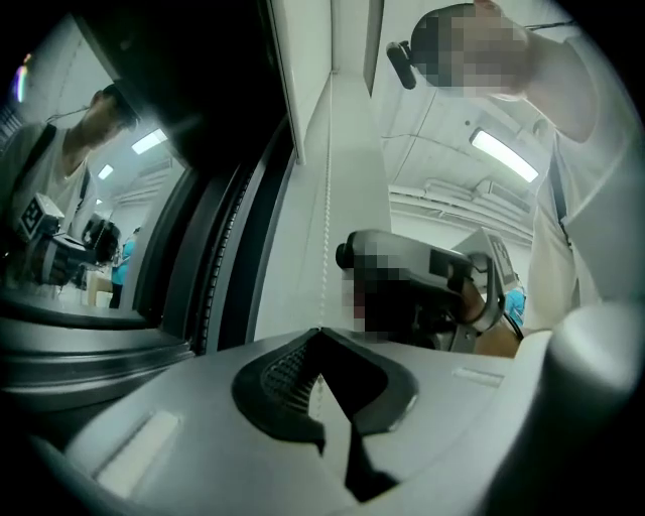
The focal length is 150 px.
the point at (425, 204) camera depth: 1.747 m
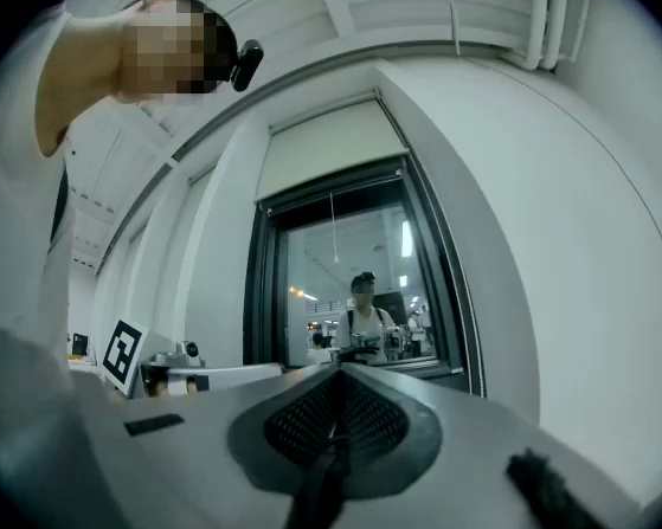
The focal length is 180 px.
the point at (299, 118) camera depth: 1.010 m
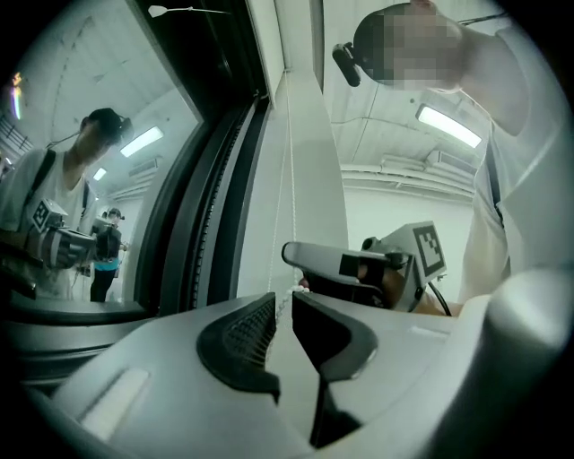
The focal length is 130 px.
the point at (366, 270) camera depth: 0.119 m
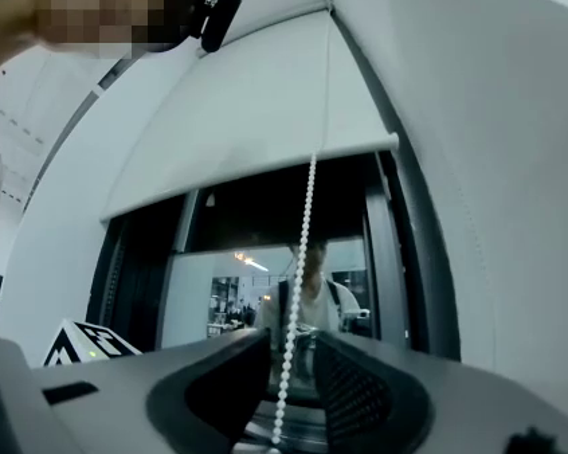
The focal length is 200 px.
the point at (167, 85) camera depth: 0.734 m
